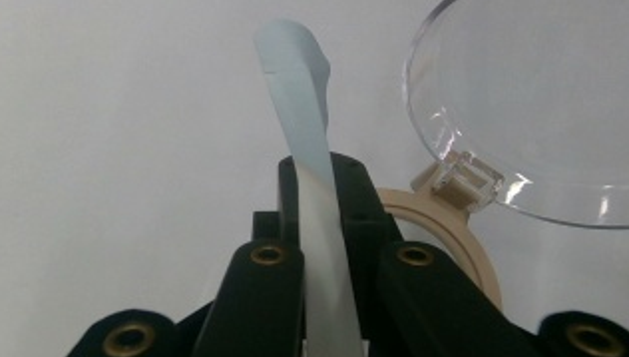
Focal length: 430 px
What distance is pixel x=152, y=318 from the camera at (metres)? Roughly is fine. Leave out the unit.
0.06

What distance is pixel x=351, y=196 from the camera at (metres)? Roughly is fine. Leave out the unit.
0.10

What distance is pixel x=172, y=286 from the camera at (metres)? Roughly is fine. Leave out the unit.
0.23

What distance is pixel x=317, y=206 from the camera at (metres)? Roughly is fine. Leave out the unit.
0.09

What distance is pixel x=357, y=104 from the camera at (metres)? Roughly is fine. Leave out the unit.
0.27

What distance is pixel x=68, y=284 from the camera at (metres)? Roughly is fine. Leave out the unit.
0.22

